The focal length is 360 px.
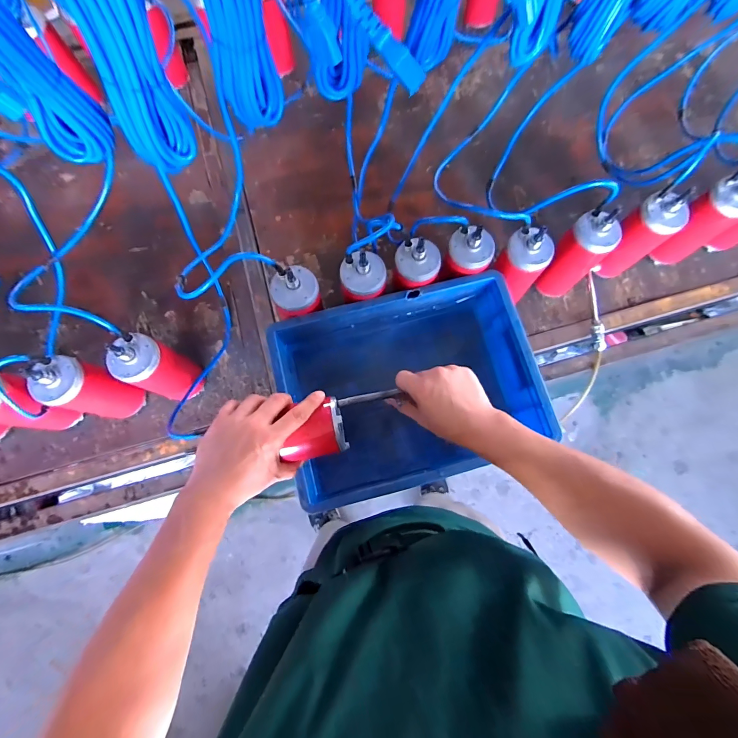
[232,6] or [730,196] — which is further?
[730,196]

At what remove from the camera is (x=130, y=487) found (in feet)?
2.113

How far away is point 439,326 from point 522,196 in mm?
391

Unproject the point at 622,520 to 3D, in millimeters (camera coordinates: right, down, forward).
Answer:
(256, 153, 365)

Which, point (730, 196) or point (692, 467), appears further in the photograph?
point (692, 467)

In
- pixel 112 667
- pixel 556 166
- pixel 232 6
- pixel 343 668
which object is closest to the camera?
pixel 343 668

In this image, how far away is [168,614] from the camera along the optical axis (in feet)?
1.114

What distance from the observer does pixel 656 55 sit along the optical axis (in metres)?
0.907

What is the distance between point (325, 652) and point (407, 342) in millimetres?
497

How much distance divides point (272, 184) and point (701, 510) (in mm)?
1941

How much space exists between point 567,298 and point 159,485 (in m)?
0.879

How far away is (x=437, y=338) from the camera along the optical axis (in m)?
0.691

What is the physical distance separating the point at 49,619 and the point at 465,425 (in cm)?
177.5

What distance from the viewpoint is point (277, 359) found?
1.850 ft

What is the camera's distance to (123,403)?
2.301 ft

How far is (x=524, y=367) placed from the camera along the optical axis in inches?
22.73

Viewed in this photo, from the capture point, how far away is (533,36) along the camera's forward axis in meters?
0.468

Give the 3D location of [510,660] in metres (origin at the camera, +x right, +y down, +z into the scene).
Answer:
(0.090, 0.186, 0.230)

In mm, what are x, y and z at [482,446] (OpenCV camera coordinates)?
(135, 93, 431)

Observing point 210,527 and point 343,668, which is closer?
point 343,668

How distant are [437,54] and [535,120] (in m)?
0.476

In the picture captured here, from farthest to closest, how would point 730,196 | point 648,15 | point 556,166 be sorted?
point 556,166 > point 730,196 > point 648,15

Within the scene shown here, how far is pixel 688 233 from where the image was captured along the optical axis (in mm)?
729
